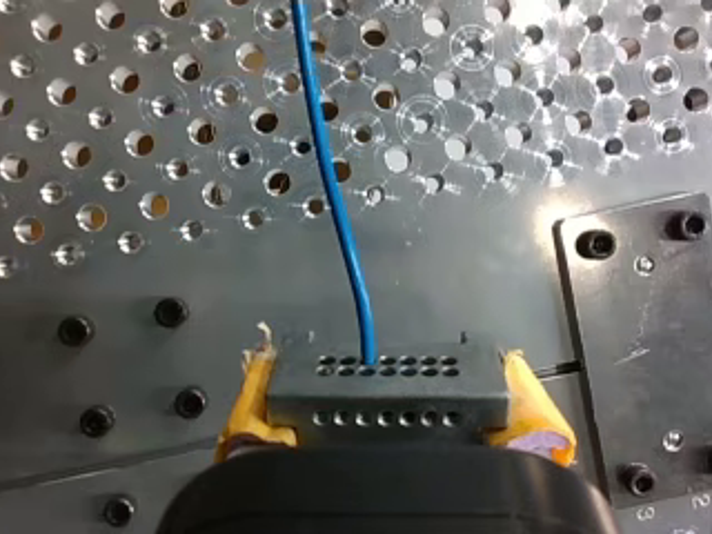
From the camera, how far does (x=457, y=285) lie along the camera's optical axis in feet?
0.73

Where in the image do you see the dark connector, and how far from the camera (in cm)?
(392, 374), 11.5 cm

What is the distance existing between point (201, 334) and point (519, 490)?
16.0cm

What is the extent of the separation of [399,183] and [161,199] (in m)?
0.08

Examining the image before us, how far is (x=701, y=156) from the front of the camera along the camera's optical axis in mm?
222

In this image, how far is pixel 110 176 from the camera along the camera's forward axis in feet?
0.71

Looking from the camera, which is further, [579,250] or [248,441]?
[579,250]

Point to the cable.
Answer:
[334, 194]

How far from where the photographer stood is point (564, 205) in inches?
8.73

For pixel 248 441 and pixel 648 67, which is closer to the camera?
pixel 248 441

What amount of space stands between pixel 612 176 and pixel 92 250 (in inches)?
6.76

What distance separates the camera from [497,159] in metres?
0.22

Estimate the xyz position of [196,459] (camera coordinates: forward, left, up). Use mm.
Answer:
(223, 53, -64)

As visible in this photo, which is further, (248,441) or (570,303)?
(570,303)

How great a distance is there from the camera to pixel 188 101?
0.22 m

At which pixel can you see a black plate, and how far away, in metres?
(657, 343), 0.221 metres

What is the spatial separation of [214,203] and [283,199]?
22mm

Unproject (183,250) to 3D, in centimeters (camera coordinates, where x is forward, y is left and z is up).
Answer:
(21.9, 5.6, 0.5)

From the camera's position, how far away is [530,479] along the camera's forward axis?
0.08 meters

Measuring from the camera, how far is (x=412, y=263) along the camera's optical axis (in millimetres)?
221
